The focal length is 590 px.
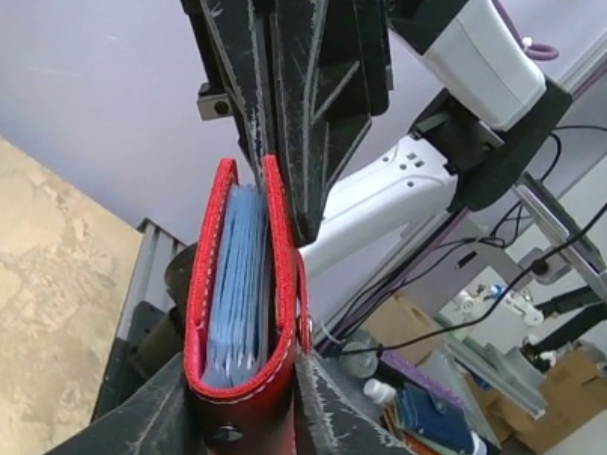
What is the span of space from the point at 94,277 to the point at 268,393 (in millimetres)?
514

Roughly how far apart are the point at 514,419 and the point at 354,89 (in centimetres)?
253.0

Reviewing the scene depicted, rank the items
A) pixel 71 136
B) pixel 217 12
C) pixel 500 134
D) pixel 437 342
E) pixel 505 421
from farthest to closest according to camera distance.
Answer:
pixel 505 421 → pixel 437 342 → pixel 71 136 → pixel 500 134 → pixel 217 12

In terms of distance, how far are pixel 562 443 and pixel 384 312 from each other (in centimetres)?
230.5

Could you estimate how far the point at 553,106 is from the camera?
19.81 inches

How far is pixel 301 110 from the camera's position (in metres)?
0.18

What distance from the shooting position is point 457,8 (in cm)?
34.2

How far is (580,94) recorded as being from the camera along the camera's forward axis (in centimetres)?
74.2

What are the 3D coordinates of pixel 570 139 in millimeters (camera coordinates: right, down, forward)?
(342, -112, 776)

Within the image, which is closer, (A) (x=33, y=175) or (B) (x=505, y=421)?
(A) (x=33, y=175)

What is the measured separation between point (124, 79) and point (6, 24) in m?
0.14

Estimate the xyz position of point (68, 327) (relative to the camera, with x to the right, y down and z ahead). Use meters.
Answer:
(-0.205, 0.087, 0.499)

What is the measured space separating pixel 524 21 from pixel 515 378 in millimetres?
1021

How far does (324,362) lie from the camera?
2.670 feet

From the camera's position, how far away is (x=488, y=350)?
60.59 inches

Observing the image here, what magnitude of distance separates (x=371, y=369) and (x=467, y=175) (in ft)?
1.28

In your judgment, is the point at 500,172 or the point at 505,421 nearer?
the point at 500,172

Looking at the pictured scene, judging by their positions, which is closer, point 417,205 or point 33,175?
point 417,205

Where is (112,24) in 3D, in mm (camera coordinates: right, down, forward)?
(-217, -229, 671)

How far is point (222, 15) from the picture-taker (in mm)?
186

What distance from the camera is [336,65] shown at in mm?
216

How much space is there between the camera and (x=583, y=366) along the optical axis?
2690mm

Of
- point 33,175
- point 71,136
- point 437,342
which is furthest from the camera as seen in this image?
point 437,342
